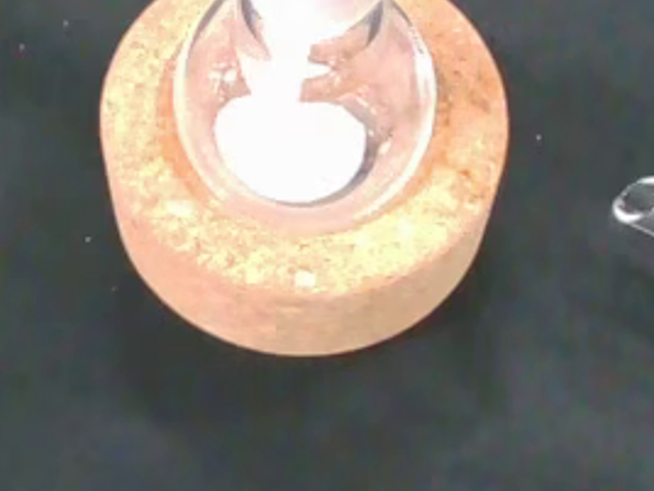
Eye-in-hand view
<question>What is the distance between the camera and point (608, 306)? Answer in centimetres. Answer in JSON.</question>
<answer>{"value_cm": 31.0}</answer>
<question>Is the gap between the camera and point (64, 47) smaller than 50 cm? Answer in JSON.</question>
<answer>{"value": true}</answer>
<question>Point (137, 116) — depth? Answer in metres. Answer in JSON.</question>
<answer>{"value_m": 0.289}</answer>
